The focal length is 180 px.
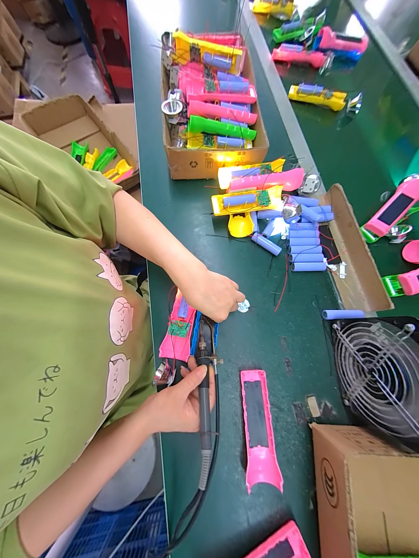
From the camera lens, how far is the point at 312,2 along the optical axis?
963 millimetres

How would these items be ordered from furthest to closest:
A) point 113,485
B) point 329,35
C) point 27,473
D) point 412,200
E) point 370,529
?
1. point 113,485
2. point 329,35
3. point 412,200
4. point 370,529
5. point 27,473

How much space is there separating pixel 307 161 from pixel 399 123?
54.2 cm

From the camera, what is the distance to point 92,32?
3.150 ft

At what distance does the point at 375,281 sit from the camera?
1.067 ft

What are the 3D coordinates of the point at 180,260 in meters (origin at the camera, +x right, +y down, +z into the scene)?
(-0.039, -0.024, 0.237)

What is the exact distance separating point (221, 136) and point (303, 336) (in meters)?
0.472

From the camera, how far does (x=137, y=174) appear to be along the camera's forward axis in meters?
0.571

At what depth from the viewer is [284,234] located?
384mm

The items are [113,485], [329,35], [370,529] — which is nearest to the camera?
[370,529]

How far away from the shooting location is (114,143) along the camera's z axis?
637 mm

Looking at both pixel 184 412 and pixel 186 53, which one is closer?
pixel 184 412

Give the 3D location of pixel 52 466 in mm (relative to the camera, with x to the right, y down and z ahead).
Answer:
(-138, 165, 155)

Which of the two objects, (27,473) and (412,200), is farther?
(412,200)

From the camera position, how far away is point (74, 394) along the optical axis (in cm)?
16.6

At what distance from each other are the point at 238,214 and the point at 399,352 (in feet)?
1.093

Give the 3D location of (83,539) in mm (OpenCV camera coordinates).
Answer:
(-493, 1019, 689)

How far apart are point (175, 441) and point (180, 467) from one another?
3.3cm

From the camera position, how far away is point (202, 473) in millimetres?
197

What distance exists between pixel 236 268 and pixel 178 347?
19.0 cm

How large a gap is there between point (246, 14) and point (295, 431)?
4.111 ft

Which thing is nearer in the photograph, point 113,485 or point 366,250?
point 366,250

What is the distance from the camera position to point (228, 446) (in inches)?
11.28
